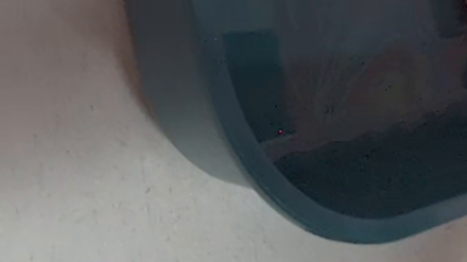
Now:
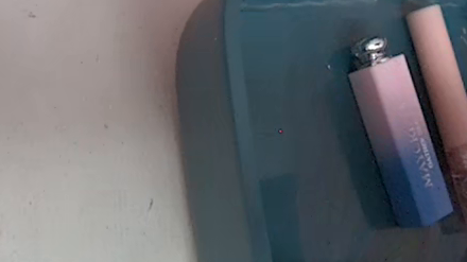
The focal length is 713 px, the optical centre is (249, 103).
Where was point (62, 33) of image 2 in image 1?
out of view
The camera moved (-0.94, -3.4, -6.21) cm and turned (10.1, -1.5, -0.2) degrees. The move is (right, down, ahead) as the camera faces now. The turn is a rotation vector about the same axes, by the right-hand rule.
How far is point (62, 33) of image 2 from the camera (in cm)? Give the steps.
In image 1: out of view, so can't triangulate
Estimated depth ≈ 25.6 cm
